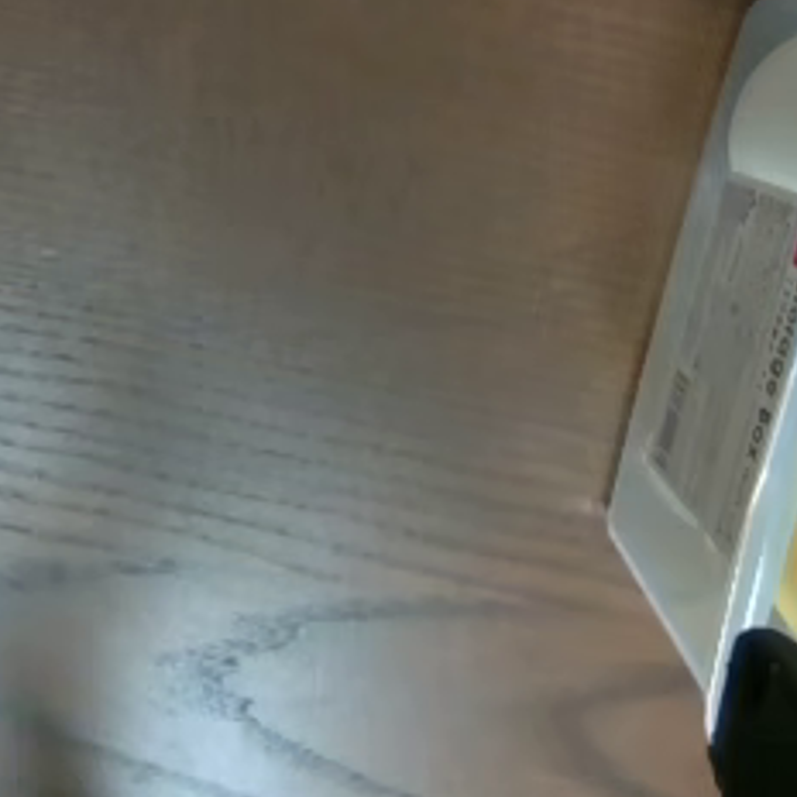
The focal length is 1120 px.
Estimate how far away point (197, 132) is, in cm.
28.7
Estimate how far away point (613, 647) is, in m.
0.343
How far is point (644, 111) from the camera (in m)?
0.300
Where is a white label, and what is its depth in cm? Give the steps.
Position in the image: (750, 297)
Edges: (688, 511), (781, 198)
Span in pixels = sqrt((781 - 688)^2 + (511 - 198)^2) = 327 px
Physical span: about 7.7 cm
Distance from the camera = focal length * physical span / span in pixels = 1120 * 7.7 / 327 = 26.4 cm
